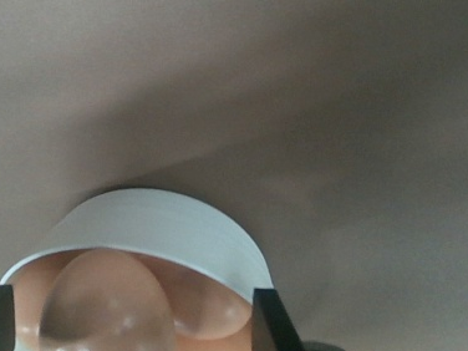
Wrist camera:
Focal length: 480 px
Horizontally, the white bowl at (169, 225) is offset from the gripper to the right.
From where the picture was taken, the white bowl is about 7 in away.
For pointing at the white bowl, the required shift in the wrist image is up.
